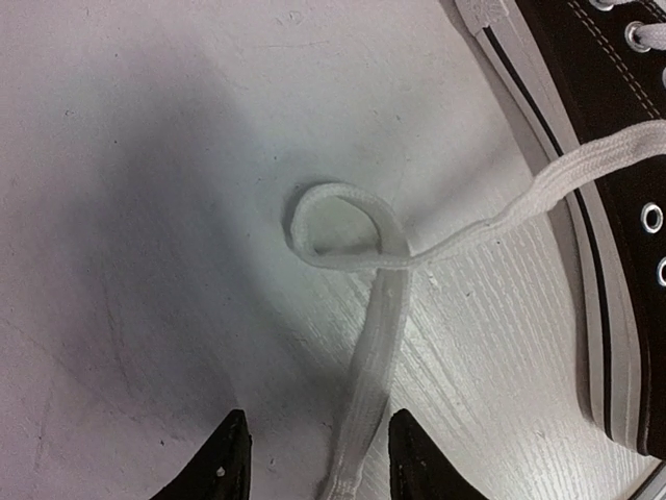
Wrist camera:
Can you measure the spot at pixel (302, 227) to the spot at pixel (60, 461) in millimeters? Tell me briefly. It's about 126mm.
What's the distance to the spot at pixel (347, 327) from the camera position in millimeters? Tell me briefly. 97mm or so.
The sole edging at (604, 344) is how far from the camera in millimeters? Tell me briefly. Its depth is about 93mm.
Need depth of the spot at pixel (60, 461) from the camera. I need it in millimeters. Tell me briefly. Its depth is about 89mm.
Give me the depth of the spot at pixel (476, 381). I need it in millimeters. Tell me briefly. I'd estimate 101mm.
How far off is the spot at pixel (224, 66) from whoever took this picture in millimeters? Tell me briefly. 94mm or so.
